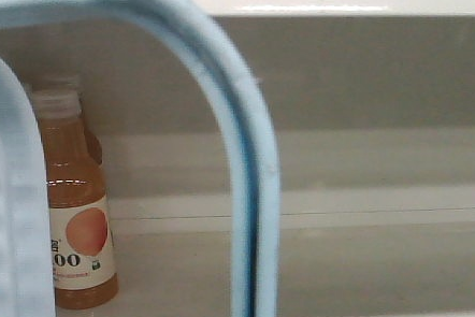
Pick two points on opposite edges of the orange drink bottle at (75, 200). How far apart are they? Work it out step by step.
Real size ≈ 21.5 cm
Opposite edges: (60, 80), (89, 308)
Size in the image = √((89 - 60)² + (308 - 80)²) = 230 px
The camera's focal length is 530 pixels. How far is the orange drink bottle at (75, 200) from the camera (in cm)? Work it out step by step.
Distance = focal length × real size / size in the image = 530 × 21.5 / 230 = 49.5 cm
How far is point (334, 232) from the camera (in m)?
0.646
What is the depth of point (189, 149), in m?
0.596
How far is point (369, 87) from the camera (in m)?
0.605
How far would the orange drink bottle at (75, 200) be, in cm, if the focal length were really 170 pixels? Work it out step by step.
Distance = focal length × real size / size in the image = 170 × 21.5 / 230 = 15.9 cm
